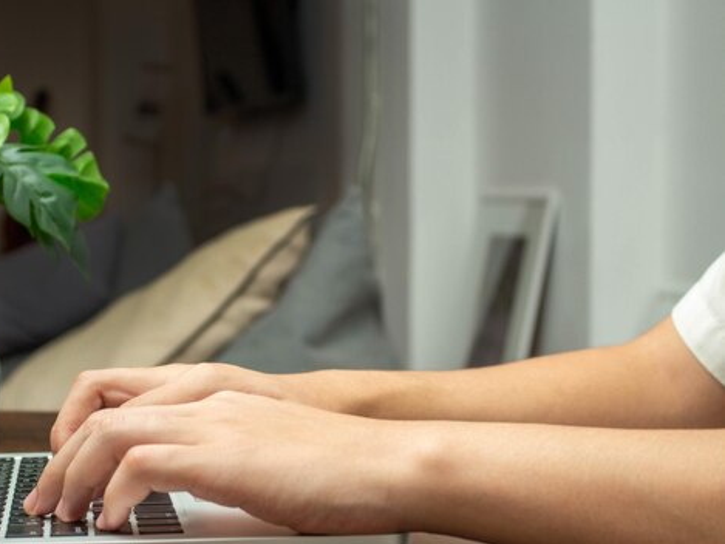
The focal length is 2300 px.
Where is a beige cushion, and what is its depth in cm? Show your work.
Position in the image: (170, 312)
Edge pixels: (0, 405), (306, 235)
Span in pixels = sqrt((306 - 0)^2 + (405 - 235)^2) = 350 px
Actual span ≈ 40.8 cm
Depth = focal length * actual span / span in pixels = 2300 * 40.8 / 350 = 268.1 cm
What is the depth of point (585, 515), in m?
1.156
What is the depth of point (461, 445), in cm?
117.7
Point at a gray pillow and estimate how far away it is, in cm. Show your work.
Position in the image: (323, 306)
Edge pixels: (283, 371), (360, 200)
Span in pixels = sqrt((360 - 283)^2 + (371 - 200)^2) = 188 px
Actual span ≈ 21.5 cm
Depth = focal length * actual span / span in pixels = 2300 * 21.5 / 188 = 263.0 cm
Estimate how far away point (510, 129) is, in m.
2.757
